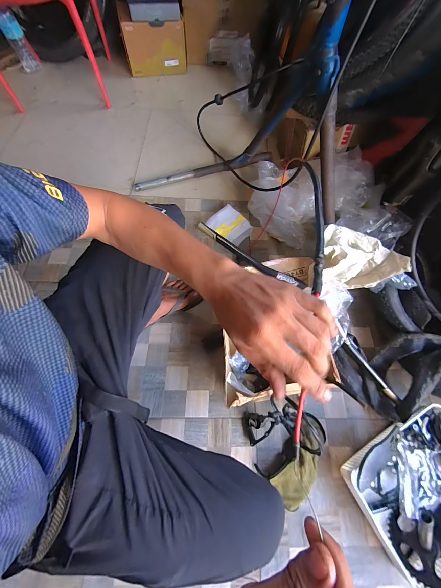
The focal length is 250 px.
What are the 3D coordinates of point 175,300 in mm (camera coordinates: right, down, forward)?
(-143, 10, 831)

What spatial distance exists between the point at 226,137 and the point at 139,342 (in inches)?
41.20

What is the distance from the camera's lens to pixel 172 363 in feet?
2.691

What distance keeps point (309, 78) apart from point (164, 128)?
878 millimetres

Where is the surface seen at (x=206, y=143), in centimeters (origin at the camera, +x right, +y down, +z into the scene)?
(-7.1, -76.4, 118.0)

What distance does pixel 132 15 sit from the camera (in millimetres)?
1055

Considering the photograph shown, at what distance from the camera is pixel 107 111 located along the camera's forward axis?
1.182 meters

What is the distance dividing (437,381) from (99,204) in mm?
899

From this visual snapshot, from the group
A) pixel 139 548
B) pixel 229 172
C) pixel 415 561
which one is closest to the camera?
pixel 139 548

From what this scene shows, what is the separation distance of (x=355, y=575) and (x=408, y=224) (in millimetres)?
895

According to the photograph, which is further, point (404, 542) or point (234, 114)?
point (234, 114)

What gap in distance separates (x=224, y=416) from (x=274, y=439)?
0.149 m

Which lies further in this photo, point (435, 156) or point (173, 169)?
point (173, 169)

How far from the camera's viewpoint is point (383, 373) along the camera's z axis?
82.8 cm

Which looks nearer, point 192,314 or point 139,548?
point 139,548

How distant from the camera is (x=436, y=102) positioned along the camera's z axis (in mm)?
653

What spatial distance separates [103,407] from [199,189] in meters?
0.896

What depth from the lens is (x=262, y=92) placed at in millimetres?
1086

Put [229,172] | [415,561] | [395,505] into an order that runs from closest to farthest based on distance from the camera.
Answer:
[415,561] → [395,505] → [229,172]

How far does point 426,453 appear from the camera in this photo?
28.30 inches

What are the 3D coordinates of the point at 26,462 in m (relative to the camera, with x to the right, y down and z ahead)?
(-0.188, 0.159, 0.280)

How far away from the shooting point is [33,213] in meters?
0.260

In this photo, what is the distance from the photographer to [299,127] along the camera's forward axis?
932 millimetres
